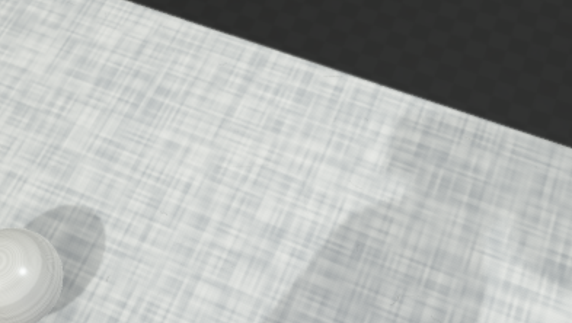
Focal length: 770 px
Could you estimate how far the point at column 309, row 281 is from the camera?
0.345m.

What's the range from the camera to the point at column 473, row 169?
0.372m.

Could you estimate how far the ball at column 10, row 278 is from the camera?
0.300m.

